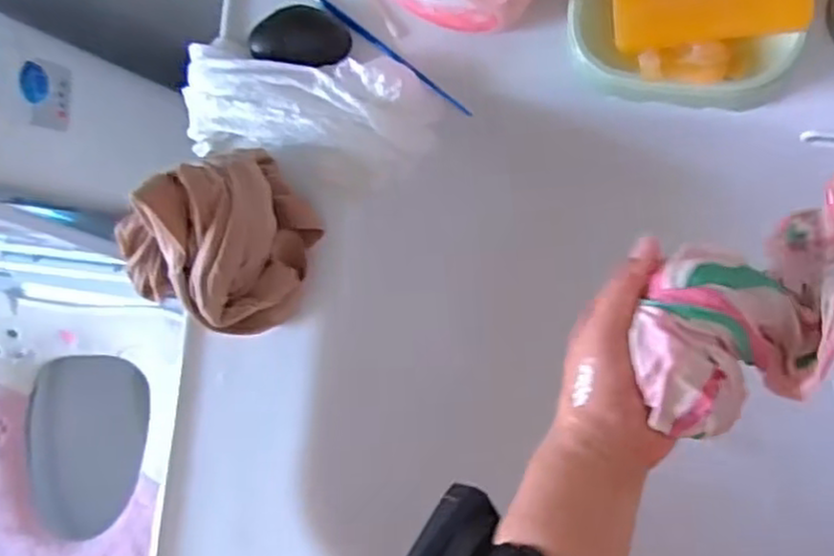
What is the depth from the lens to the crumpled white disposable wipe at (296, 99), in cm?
44.4
